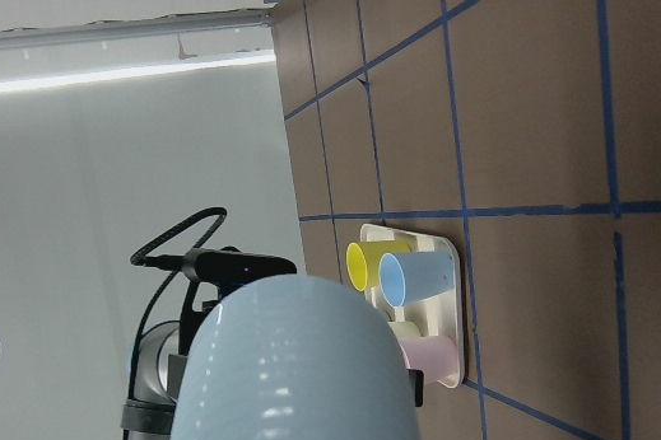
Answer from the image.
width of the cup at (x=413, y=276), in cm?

~6.5 cm

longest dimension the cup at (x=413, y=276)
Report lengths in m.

~0.102 m

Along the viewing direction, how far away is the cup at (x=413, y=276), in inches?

~30.7 in

